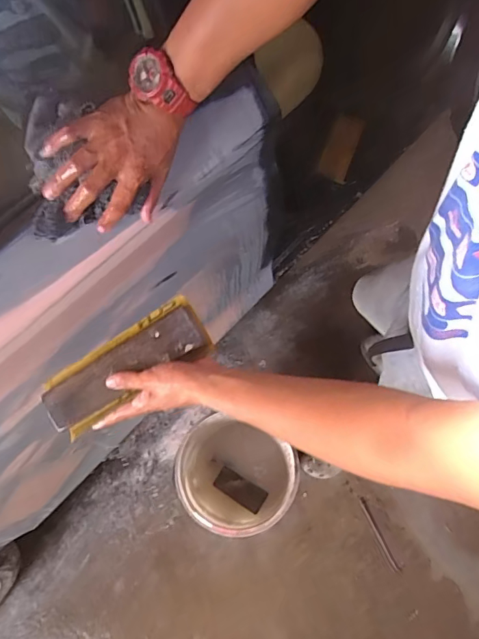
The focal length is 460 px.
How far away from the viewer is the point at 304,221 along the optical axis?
4.547 ft

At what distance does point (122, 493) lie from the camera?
4.564 feet

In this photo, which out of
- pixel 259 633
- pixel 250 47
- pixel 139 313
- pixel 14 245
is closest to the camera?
pixel 250 47

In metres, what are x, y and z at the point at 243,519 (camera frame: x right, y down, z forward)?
(0.012, 0.535, 1.236)

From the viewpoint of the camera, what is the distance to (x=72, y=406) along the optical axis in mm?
604

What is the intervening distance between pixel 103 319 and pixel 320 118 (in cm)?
96.0

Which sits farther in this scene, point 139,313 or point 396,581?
point 396,581

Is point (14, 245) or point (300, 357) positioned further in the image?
point (300, 357)

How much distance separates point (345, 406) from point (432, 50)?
1362 mm

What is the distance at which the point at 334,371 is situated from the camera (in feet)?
5.20

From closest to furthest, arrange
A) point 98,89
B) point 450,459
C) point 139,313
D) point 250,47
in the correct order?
1. point 450,459
2. point 250,47
3. point 139,313
4. point 98,89

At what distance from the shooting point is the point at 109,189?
52.8cm

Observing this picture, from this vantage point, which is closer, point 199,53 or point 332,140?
point 199,53

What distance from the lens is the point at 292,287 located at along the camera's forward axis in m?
1.62

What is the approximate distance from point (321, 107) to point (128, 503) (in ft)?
4.23

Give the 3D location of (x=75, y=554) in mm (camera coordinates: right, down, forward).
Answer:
(-475, 682, 1340)

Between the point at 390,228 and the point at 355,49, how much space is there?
23.47 inches

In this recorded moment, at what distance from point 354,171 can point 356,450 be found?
1183 mm

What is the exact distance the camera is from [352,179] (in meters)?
1.43

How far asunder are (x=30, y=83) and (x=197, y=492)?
39.90 inches

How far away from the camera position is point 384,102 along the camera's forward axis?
4.609 feet

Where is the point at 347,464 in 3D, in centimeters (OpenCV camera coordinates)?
(10.2, 13.7, 43.5)

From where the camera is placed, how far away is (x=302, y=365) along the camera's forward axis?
155.6 centimetres
